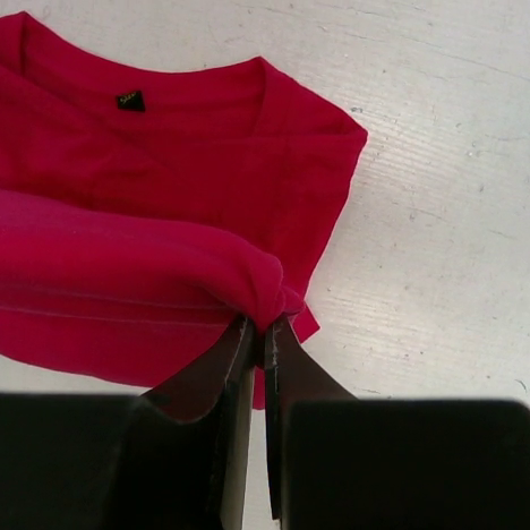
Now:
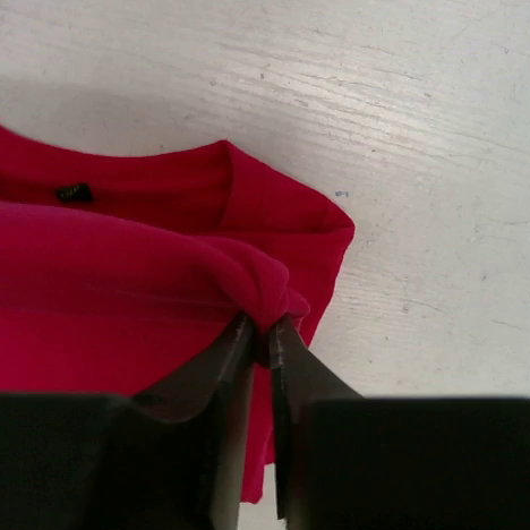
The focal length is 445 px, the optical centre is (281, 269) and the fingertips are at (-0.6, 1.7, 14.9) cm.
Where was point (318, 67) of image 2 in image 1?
out of view
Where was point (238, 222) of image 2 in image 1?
[267, 132]
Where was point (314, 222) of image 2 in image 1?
[332, 133]
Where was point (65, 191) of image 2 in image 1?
[123, 97]
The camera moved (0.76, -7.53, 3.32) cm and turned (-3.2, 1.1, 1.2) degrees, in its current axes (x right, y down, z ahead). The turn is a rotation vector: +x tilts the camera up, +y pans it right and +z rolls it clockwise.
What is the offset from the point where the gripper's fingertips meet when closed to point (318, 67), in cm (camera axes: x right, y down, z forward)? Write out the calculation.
In image 1: out of view, so can't triangulate
Depth ≈ 21.8 cm
Right of the camera = (x − centre x) × depth / focal length = (318 − 281) × 21.8 / 445 = 1.8 cm
Down from the camera = (y − centre y) × depth / focal length = (67 − 269) × 21.8 / 445 = -9.9 cm
From the fingertips = (right, down, depth) − fingertips = (1.8, -9.9, 21.8) − (-0.6, 1.7, 14.9) = (2.4, -11.6, 6.9) cm
If I closed now, would that point be between the fingertips? no
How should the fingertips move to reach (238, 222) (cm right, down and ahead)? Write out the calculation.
In image 1: (267, 132)
Lens distortion: small
Corrected for the turn = (267, 132) rotated by (3.2, -1.1, -1.2) degrees = (255, 105)
Disparity in y = 105 − 222 = -117 px
Pixels from centre = 105 − 269 = -164 px
Depth = (focal length × move down − pixels from centre × move ahead) / disparity = (445 × (-7.53) − (-164) × 3.32) / (-117) = (-3350.85 − (-544.48)) / (-117) = -2806.37 / (-117) = 24.0 cm
Right of the camera = (x − centre x) × depth / focal length = (238 − 281) × 24.0 / 445 = -2.3 cm
Down from the camera = (y − centre y) × depth / focal length = (222 − 269) × 24.0 / 445 = -2.5 cm
From the fingertips = (right, down, depth) − fingertips = (-2.3, -2.5, 24.0) − (-0.6, 1.7, 14.9) = (-1.7, -4.2, 9.1) cm
If I closed now, would that point be between the fingertips? no
